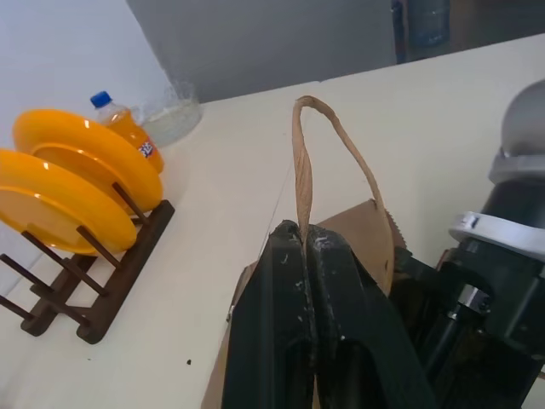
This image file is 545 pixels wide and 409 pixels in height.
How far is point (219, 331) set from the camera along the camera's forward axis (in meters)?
0.324

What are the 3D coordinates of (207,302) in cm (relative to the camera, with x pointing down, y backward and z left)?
(10.3, -35.6, 6.8)

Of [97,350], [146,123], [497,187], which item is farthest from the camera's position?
[146,123]

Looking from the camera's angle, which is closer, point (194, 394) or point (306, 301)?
point (306, 301)

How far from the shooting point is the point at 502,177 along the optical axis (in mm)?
179

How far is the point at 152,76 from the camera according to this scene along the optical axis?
31.59 inches

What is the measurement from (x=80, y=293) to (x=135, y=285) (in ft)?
0.261

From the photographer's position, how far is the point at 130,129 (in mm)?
556

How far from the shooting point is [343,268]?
69 mm

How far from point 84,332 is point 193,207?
8.27 inches

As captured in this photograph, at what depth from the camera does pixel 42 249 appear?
0.428 m

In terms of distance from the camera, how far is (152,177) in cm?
42.4

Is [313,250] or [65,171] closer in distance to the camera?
[313,250]

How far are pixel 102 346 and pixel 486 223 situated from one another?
37.5cm

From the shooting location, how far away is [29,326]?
39.7 cm

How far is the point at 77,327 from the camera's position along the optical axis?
1.288 ft

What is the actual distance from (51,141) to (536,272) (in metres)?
0.450

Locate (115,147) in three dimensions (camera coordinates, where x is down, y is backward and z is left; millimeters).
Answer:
(-66, -382, 177)

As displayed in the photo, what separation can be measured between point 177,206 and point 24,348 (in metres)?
0.254

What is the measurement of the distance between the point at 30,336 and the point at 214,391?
27.8cm

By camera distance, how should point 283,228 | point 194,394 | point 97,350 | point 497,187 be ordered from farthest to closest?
point 97,350 → point 194,394 → point 497,187 → point 283,228

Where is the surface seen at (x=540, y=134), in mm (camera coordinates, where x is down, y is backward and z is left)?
(-34, -158, -128)

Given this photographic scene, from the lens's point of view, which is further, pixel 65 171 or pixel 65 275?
pixel 65 275
